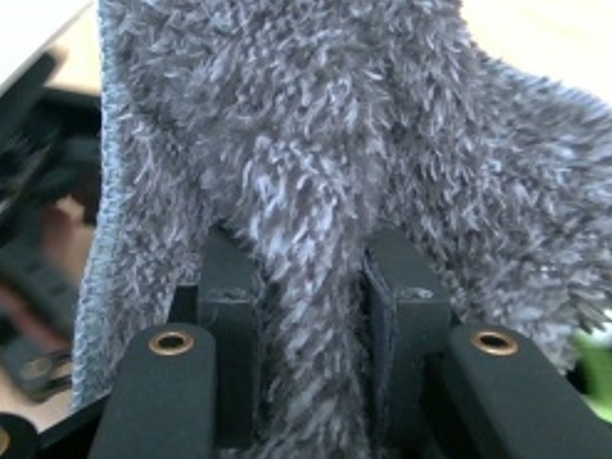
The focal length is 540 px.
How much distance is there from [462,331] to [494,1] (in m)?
0.305

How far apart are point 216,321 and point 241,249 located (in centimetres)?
1.7

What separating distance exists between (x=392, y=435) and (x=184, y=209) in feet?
0.164

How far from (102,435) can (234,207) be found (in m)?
0.044

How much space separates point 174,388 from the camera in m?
0.061

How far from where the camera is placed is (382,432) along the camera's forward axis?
0.081 meters

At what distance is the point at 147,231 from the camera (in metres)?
0.095

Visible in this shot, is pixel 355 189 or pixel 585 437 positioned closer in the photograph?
pixel 585 437

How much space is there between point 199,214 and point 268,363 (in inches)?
1.15

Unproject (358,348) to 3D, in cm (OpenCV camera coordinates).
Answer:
(0.8, 1.8, 8.4)

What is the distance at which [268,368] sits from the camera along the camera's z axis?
8.3 centimetres

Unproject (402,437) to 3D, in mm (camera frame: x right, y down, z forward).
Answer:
(14, 30, 80)

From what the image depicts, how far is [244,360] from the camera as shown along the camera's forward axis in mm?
76

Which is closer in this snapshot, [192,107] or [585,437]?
[585,437]

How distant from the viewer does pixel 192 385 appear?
62 millimetres

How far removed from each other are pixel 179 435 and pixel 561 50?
1.038 feet

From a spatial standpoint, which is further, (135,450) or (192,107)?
(192,107)

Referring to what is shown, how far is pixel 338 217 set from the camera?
0.087m

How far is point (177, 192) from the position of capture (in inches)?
3.72

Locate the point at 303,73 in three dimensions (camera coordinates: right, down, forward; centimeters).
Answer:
(-0.1, -2.6, 9.0)

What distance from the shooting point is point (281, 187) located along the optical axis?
8.7cm
